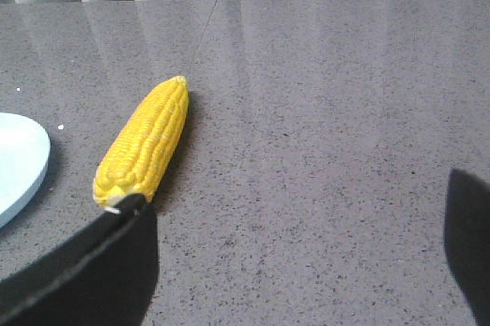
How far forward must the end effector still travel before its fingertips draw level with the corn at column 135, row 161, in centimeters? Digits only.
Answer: 22.1
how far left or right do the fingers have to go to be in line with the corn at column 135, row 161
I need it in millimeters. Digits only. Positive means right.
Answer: -128
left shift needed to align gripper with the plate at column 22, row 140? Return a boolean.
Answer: true
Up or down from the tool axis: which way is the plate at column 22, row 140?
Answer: down
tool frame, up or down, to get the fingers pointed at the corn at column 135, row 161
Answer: down
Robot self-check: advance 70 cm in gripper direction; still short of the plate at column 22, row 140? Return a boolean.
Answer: false
